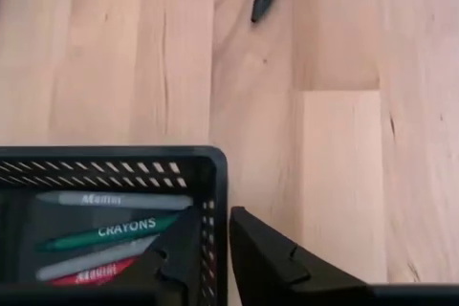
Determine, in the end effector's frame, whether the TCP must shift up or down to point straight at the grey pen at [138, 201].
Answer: Down.
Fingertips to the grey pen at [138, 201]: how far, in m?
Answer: 0.069m.
